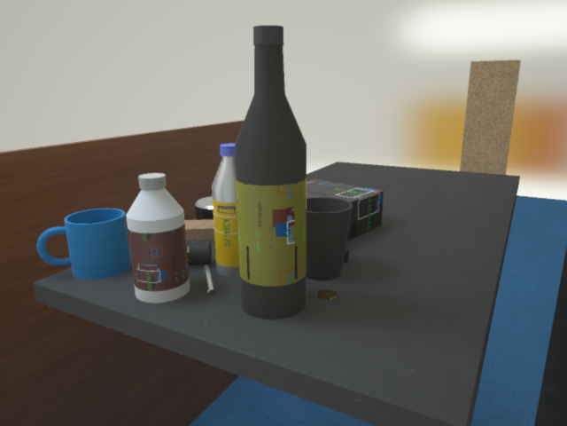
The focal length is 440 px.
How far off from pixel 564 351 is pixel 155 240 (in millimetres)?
913

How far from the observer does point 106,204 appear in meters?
1.091

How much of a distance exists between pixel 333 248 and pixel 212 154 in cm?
94.8

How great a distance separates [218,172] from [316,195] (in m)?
0.227

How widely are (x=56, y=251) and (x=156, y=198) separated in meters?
0.615

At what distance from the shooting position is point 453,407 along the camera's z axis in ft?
1.142

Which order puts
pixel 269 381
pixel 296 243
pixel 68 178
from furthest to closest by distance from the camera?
pixel 68 178 > pixel 296 243 > pixel 269 381

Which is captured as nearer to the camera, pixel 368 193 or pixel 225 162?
pixel 225 162

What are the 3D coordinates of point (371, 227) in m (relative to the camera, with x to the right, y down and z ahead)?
(0.154, 0.026, 0.768)

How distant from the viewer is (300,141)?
17.61 inches

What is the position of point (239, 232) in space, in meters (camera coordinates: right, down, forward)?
(-0.048, 0.022, 0.478)

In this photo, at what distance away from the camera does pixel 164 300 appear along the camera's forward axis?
52.2 cm

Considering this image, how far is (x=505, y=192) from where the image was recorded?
3.367 feet

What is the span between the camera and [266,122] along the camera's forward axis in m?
0.433

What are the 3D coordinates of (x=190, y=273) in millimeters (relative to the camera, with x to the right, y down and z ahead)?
(-127, 83, 601)

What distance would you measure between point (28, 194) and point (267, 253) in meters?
0.692

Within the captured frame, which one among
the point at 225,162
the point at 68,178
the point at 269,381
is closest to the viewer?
the point at 269,381

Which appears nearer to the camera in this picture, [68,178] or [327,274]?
[327,274]

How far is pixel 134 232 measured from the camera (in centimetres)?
50.2

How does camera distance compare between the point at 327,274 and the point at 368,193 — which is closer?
the point at 327,274

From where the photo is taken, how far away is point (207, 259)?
0.615 metres

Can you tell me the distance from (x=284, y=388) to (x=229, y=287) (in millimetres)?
181

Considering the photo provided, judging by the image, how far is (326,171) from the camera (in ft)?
4.227
